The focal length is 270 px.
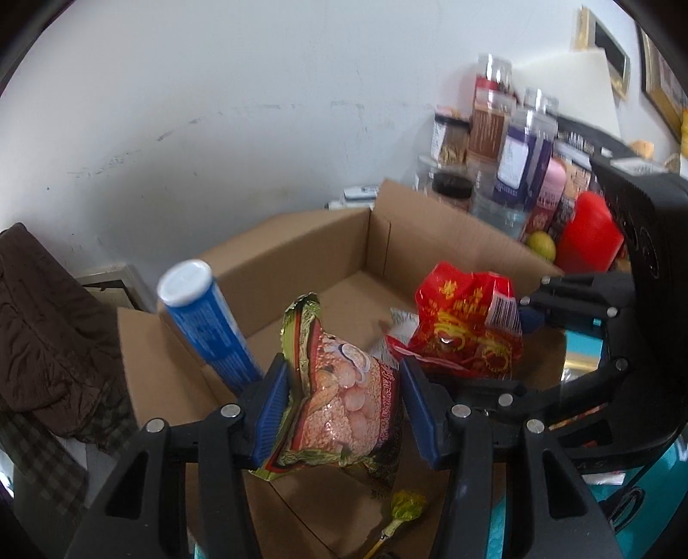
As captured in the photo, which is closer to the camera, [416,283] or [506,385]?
[506,385]

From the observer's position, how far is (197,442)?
0.062 meters

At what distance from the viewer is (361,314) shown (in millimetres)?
278

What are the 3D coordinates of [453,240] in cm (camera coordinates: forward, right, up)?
(21.9, 9.9, 4.5)

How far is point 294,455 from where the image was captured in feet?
0.261

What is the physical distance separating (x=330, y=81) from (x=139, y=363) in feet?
1.375

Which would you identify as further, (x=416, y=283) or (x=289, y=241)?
(x=416, y=283)

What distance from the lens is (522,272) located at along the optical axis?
177mm

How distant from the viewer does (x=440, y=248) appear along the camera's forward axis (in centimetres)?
23.3

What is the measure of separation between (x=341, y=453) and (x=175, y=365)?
129 millimetres

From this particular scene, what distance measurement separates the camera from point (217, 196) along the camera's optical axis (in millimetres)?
427

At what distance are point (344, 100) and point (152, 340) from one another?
1.314 feet

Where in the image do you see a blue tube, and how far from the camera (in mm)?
(207, 317), 109 mm

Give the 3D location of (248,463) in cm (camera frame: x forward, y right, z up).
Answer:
(6.2, -2.8, -5.1)

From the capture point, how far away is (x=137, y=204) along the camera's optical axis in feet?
1.324

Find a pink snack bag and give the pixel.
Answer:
(345, 388)

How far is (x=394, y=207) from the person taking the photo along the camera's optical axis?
0.832 ft

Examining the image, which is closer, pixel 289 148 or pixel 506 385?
pixel 506 385

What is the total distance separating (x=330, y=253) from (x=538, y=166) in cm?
25.3
